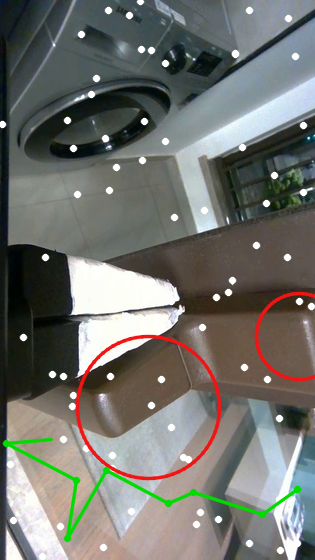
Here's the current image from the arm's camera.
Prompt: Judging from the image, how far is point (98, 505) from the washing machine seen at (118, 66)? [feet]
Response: Approximately 5.4 ft.

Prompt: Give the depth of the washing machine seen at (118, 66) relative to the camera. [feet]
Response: Approximately 2.2 ft.

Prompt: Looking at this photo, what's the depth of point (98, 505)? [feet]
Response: Approximately 4.2 ft.

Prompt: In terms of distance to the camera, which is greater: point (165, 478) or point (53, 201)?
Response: Point (165, 478).

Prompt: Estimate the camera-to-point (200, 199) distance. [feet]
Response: Approximately 6.2 ft.

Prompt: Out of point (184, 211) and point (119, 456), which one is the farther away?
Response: Point (184, 211).

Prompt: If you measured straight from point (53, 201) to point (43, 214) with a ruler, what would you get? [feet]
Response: Approximately 0.3 ft.

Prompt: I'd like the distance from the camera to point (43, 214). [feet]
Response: Approximately 4.3 ft.

